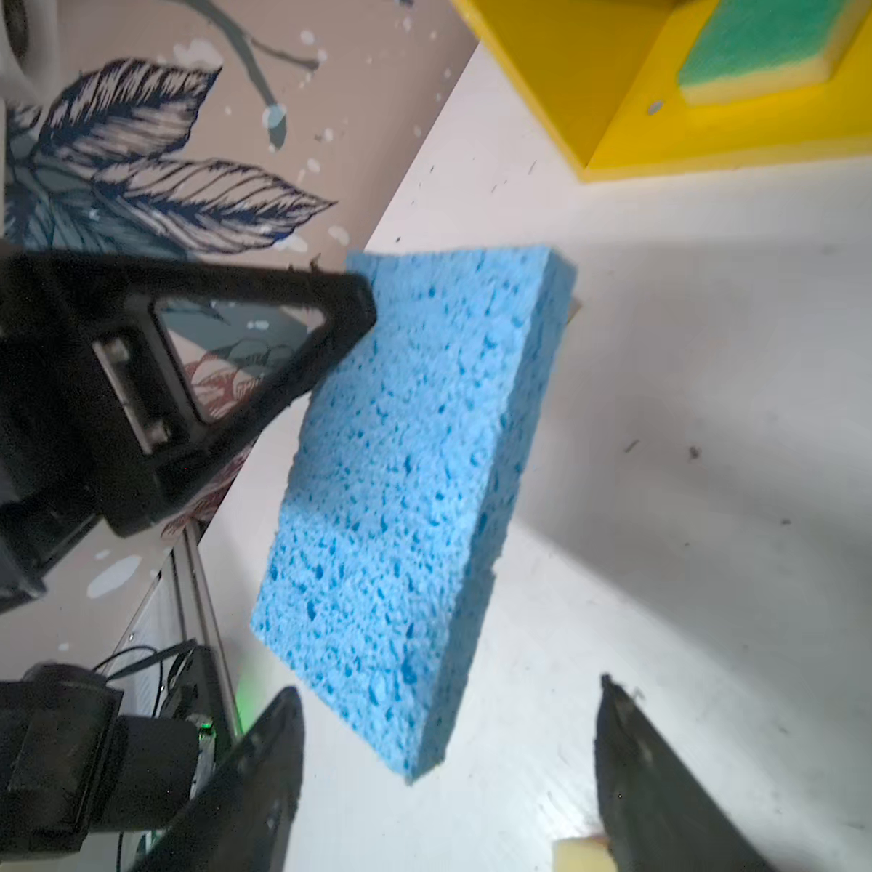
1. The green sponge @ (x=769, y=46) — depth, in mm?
It's about 221 mm away.
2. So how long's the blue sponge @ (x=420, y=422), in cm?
Maybe 11.6 cm.
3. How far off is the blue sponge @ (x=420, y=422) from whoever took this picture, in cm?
Approximately 12.7 cm.
